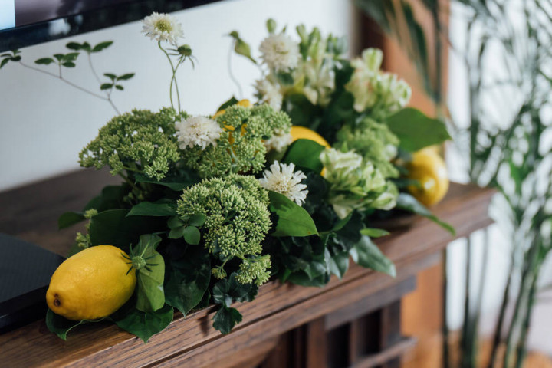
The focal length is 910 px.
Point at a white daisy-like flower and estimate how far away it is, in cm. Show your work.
Location: (285, 182)
Edge pixels: (265, 170), (307, 194)
Apparent size = √((307 - 265)² + (194 - 170)²) = 48 px
Real size ≈ 4.6 cm
Distance = focal length · real size / apparent size = 910 · 4.6 / 48 = 87.2 cm
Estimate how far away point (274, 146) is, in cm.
96.2
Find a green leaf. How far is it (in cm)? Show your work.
Location: (122, 228)
Edge pixels: (89, 231), (165, 225)
Apparent size = √((165 - 89)² + (231 - 225)²) = 76 px
Real size ≈ 7.5 cm
Distance = focal length · real size / apparent size = 910 · 7.5 / 76 = 89.8 cm
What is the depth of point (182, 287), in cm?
85.7
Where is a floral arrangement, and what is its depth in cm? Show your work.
Location: (245, 185)
Edge pixels: (49, 289), (408, 99)
Apparent size = √((408 - 49)² + (289 - 99)²) = 406 px
Real size ≈ 40.0 cm
Distance = focal length · real size / apparent size = 910 · 40.0 / 406 = 89.7 cm
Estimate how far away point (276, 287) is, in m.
0.93
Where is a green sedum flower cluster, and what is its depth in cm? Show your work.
Location: (232, 222)
Edge pixels: (211, 178), (260, 284)
Apparent size = √((260 - 211)² + (284 - 178)²) = 117 px
Real size ≈ 10.6 cm
Distance = focal length · real size / apparent size = 910 · 10.6 / 117 = 82.4 cm
